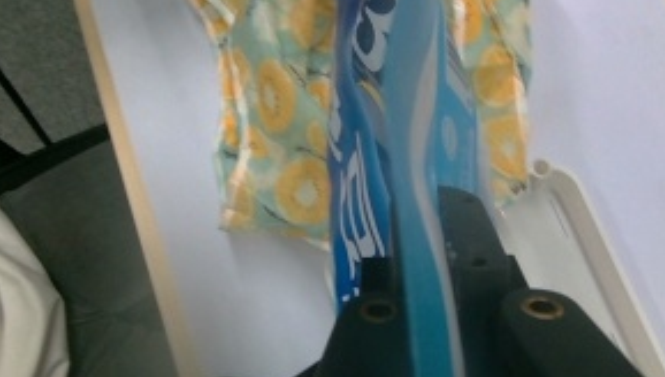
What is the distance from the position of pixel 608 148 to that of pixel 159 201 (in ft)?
1.286

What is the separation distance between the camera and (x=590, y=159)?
15.95 inches

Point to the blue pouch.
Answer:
[396, 132]

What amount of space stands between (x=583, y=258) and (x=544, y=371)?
373 mm

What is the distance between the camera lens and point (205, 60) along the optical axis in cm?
48.0

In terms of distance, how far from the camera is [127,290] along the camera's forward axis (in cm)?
59.3

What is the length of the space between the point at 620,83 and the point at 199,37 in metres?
0.386

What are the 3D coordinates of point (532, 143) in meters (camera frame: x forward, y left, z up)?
(0.416, -0.173, 0.039)

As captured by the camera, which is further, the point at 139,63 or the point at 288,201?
the point at 139,63

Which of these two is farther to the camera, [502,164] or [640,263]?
[640,263]

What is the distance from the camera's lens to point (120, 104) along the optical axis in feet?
1.592

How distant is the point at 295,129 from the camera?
341mm

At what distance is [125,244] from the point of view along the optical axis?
578 millimetres

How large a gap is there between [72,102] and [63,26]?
0.205 metres

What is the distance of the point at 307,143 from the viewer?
346 mm

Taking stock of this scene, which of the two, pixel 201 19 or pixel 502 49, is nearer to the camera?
pixel 502 49

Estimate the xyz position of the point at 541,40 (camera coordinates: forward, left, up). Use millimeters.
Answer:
(436, -190, 135)

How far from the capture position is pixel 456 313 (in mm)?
81
